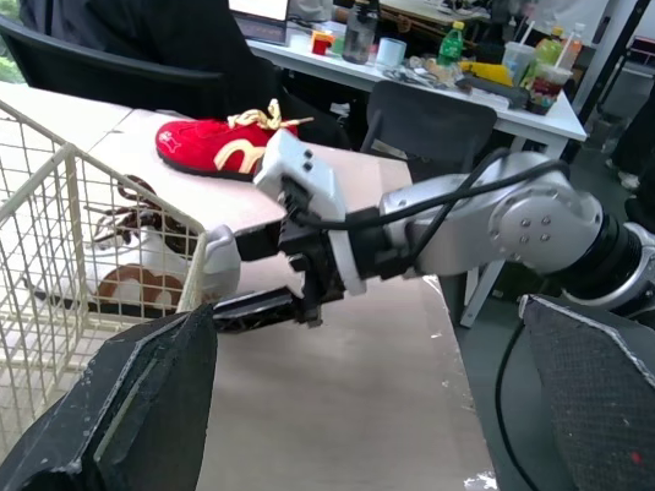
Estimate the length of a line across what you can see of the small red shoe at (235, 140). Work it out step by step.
Real size ≈ 7.0 cm
Endpoints: (230, 116), (244, 180)
Apparent size = √((244 - 230)² + (180 - 116)²) = 66 px
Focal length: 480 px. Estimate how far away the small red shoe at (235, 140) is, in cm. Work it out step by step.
Depth = focal length × real size / apparent size = 480 × 7.0 / 66 = 50.9 cm
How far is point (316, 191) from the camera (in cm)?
26.6
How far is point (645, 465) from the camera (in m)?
0.06
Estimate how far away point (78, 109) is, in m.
0.61
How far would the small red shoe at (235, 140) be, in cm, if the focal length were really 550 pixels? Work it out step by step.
Depth = focal length × real size / apparent size = 550 × 7.0 / 66 = 58.3 cm
